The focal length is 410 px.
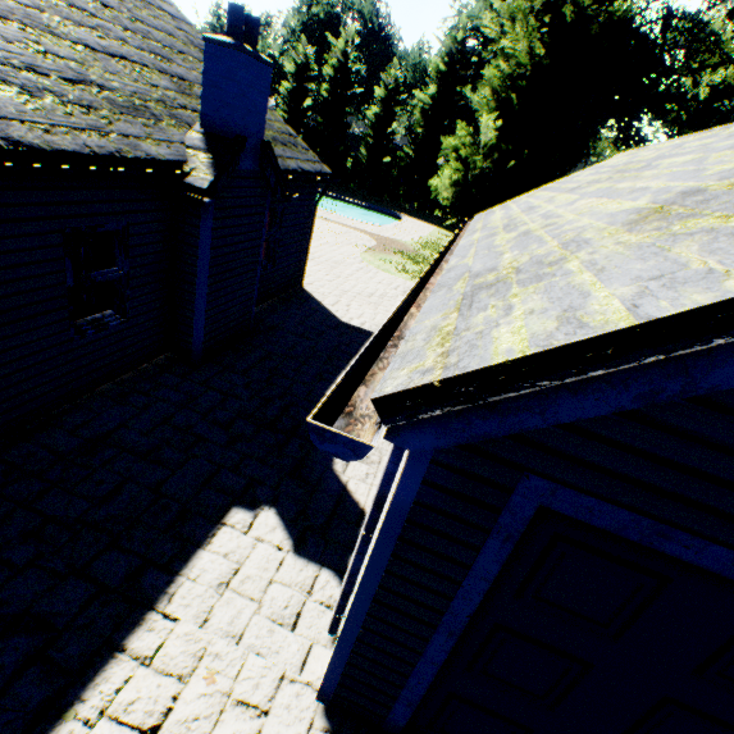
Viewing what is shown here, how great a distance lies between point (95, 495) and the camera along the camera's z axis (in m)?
4.89

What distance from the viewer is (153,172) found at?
5451mm

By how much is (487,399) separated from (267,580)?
4040mm

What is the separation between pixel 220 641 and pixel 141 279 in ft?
17.3

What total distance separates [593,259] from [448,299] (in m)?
0.87

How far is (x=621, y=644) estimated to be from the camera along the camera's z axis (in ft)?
8.52

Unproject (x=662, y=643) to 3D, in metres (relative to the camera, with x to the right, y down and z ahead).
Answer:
(1.80, 1.68, 2.51)

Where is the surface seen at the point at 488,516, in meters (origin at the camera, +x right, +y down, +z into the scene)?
(0.72, 0.88, 2.42)

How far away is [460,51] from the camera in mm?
37188

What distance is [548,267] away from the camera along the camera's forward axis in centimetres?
240

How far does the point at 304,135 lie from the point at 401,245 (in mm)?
27063

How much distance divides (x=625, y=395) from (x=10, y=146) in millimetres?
5516

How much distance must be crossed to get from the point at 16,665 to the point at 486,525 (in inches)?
156

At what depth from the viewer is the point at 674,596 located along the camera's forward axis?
92.7 inches

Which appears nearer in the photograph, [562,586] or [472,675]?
[562,586]

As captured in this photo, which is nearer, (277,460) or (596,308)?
(596,308)

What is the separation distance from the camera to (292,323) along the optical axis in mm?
10532

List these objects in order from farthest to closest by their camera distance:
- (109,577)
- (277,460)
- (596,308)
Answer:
(277,460)
(109,577)
(596,308)

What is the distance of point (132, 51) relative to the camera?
21.1 feet

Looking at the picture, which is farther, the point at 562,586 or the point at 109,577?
the point at 109,577

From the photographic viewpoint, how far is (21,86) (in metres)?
4.39

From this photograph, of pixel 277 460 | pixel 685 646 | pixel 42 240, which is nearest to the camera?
pixel 685 646

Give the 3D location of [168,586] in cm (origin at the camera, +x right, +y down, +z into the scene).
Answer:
(-201, 222, 420)
